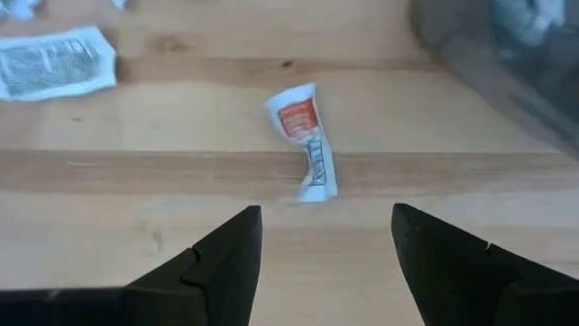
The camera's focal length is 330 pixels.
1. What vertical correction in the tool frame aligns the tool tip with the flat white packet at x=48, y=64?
Go 1.8 inches up.
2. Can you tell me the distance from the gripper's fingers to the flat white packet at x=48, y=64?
Around 5.9 inches, I'd say.
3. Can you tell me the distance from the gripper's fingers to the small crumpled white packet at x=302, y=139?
Around 2.6 inches, I'd say.
